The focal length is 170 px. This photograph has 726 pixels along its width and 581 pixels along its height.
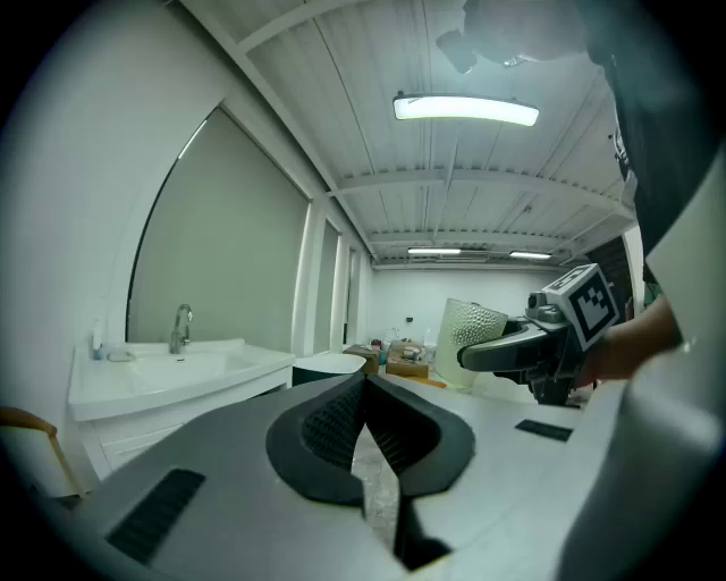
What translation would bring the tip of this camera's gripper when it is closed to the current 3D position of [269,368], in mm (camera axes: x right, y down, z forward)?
(-479, 331, 627)

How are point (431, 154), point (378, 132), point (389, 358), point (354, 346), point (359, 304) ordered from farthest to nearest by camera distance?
point (359, 304)
point (354, 346)
point (389, 358)
point (431, 154)
point (378, 132)

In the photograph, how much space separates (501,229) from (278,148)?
13.219 ft

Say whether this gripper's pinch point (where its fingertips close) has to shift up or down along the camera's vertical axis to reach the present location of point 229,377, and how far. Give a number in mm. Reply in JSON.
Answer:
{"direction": "down", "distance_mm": 278}

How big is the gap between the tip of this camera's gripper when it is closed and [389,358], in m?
2.48

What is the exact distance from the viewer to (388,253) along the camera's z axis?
4505 mm

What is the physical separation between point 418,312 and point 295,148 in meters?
4.26

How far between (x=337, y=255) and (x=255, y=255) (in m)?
1.80

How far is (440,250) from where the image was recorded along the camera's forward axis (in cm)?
354.8

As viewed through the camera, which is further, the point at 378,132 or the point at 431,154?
the point at 431,154

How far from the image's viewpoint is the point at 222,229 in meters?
1.00

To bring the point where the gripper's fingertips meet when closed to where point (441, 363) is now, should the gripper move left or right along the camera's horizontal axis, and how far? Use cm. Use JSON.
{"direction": "right", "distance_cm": 8.2}

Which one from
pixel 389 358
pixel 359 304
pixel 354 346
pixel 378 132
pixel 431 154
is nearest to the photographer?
pixel 378 132

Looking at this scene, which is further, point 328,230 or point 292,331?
point 328,230

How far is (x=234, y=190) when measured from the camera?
1.03 meters

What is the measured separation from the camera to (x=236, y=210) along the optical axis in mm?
1092

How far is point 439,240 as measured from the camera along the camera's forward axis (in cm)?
333.3

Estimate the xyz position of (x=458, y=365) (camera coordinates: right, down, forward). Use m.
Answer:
(0.101, 0.082, 0.163)

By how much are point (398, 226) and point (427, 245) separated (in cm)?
99.8

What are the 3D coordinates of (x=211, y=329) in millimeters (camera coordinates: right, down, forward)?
(-1060, 273, 934)

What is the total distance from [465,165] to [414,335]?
3.87m

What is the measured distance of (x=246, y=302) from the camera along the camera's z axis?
49.49 inches

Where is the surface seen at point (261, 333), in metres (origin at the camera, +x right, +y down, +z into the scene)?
(-0.951, 0.394, 1.409)

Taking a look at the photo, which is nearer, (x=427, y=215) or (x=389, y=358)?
(x=389, y=358)

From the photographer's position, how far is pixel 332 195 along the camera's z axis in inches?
86.86

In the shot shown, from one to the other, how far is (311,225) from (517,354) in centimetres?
230.2

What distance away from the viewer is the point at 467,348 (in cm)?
14.9
